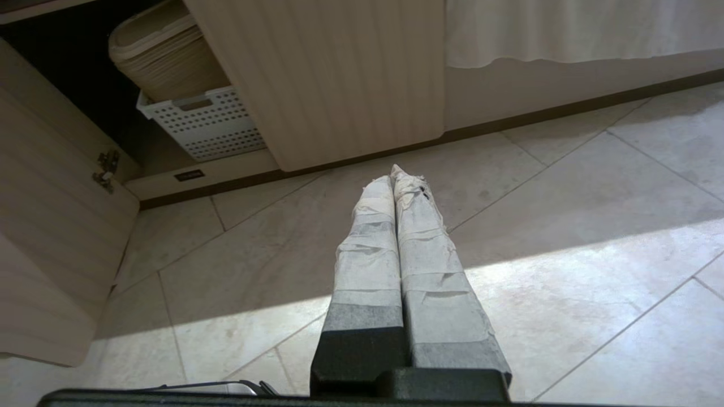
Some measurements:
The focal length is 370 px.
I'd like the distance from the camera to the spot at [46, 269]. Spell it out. Six hundred ninety-five millimetres
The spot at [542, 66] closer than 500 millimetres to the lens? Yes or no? No
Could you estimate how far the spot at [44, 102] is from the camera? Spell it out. Seven hundred forty-five millimetres
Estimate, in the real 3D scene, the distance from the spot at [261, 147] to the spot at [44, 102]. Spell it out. Four hundred forty-nine millimetres
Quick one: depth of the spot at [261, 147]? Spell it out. Nine hundred fifty-one millimetres
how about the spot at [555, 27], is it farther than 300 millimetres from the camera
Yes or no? Yes
